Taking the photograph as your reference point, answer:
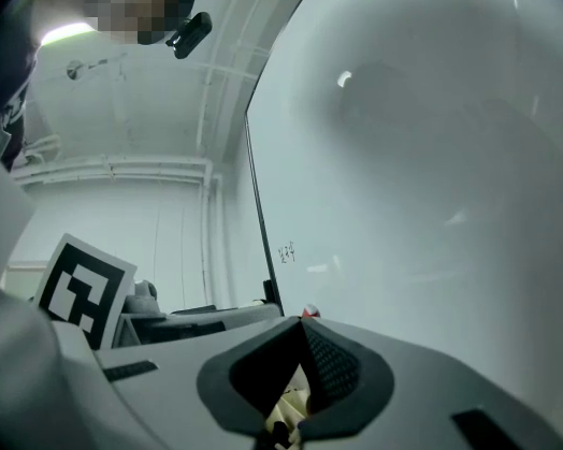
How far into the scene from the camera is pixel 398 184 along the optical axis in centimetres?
9.5

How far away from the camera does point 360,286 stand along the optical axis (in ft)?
0.398

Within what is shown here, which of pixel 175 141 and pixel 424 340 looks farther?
pixel 175 141

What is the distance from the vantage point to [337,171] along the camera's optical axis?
148 mm

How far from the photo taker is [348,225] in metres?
0.136

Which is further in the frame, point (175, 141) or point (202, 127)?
point (175, 141)

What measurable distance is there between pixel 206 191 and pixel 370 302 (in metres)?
2.280

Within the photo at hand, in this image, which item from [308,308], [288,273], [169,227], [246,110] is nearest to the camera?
[308,308]

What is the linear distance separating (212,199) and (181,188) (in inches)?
17.80

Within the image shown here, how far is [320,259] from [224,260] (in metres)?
1.767

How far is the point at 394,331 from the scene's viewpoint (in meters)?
0.088

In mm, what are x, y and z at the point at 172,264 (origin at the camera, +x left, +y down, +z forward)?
(1182, 406, 1571)

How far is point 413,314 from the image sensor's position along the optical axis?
79 millimetres

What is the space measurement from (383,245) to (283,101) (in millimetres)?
294

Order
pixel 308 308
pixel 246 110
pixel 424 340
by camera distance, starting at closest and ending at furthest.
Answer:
pixel 424 340 → pixel 308 308 → pixel 246 110

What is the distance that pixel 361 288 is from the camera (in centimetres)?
12.0

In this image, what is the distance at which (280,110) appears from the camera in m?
0.266

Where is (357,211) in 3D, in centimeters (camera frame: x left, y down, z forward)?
(-6.4, -1.3, 12.8)

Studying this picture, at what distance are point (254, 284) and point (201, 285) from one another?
23.24 inches

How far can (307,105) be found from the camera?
19.2 cm

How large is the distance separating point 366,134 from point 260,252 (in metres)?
1.277

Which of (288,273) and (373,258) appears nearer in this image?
(373,258)

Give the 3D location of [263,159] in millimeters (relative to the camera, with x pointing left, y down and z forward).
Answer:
(38, -137, 332)
